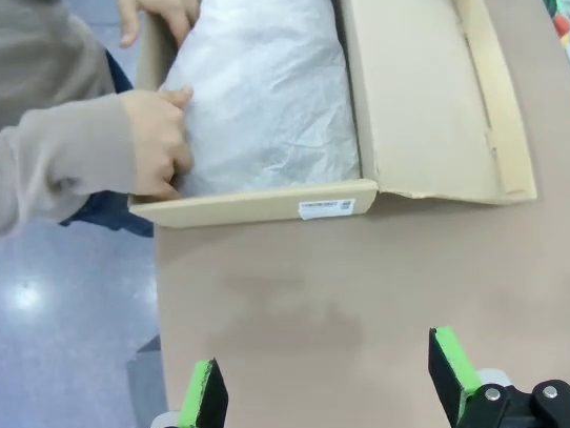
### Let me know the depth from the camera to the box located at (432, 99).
36.2 centimeters

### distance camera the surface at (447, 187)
34.3 centimeters

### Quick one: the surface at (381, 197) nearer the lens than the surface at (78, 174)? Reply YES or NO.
NO

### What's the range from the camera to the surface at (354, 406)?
37.5 centimeters

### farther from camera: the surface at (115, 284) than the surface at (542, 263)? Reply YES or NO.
YES

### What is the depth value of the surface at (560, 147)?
40.9 centimeters

